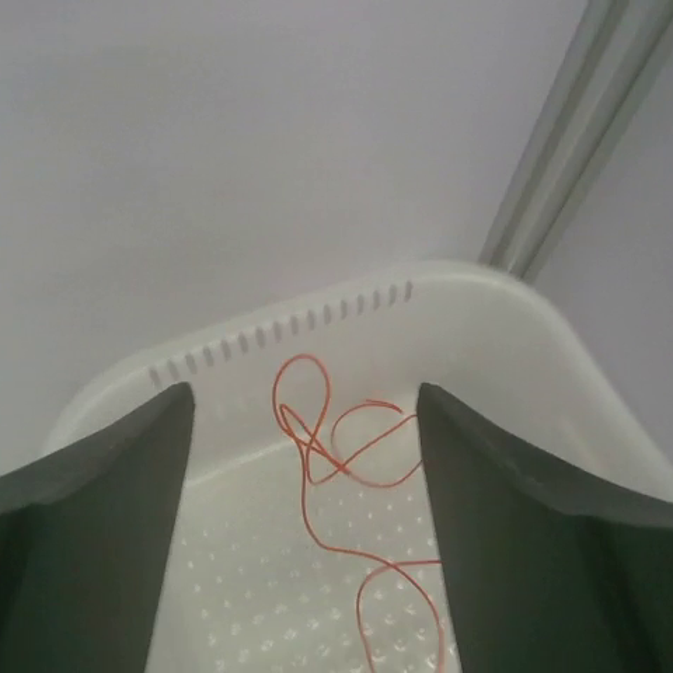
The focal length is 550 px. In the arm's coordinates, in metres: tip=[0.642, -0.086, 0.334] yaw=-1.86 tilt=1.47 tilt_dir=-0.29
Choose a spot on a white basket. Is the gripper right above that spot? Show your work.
White basket: pixel (255, 599)
Going straight down, the gripper lands at: (308, 596)
Offset right in the picture ≈ -0.040 m
Offset up in the picture ≈ -0.002 m
Picture right, in the arm's axes = (cos(yaw), sin(yaw)) = (cos(-1.86), sin(-1.86)) = (-0.285, -0.958)
Picture up, in the arm's axes = (-sin(yaw), cos(yaw)) = (0.958, -0.285)
Move = offset right × picture right + offset up × picture up = -0.040 × (-0.285, -0.958) + (-0.002) × (0.958, -0.285) = (0.009, 0.039) m
Goal = tip + move = (0.642, -0.086) + (0.009, 0.039) = (0.651, -0.047) m
Distance to move = √(0.009² + 0.039²) = 0.040 m
Lined up (within 0.02 m)? 0.040 ≥ 0.02, so no
